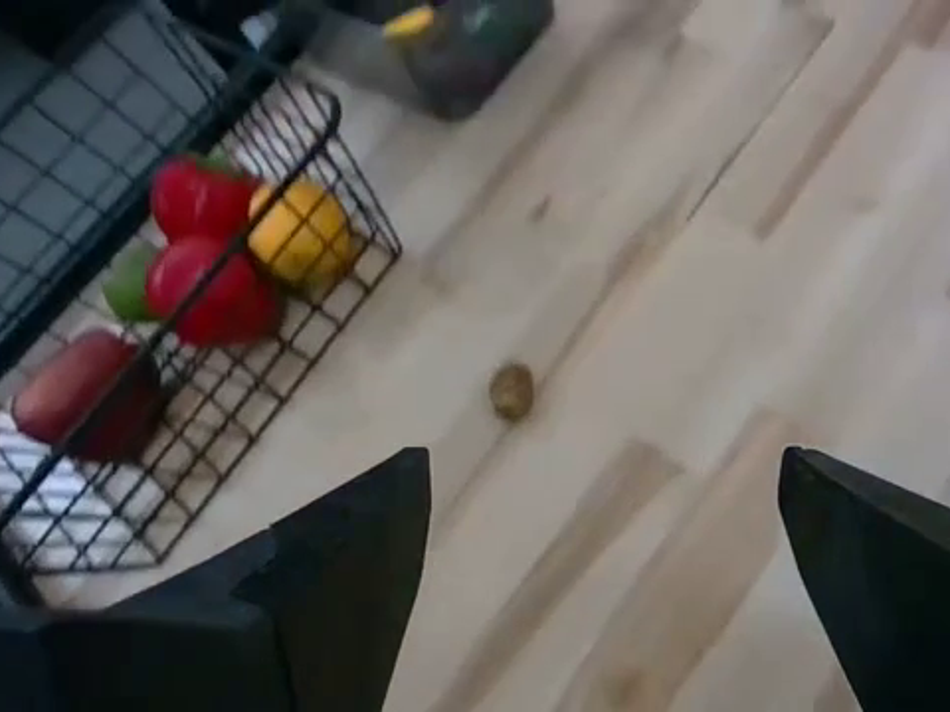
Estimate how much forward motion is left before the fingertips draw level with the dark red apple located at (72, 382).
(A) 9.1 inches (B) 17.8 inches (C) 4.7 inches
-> (A) 9.1 inches
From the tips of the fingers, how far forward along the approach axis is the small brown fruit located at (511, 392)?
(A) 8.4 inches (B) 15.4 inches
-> (A) 8.4 inches
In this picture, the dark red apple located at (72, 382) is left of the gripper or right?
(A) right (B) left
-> (B) left
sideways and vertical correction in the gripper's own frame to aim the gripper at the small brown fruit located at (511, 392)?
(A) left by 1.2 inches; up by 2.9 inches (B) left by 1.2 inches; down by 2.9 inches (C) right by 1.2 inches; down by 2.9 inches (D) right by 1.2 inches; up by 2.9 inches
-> (B) left by 1.2 inches; down by 2.9 inches
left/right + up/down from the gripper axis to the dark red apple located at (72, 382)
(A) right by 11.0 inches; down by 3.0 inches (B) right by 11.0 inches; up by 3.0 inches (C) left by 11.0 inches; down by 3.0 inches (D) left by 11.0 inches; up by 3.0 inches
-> (C) left by 11.0 inches; down by 3.0 inches
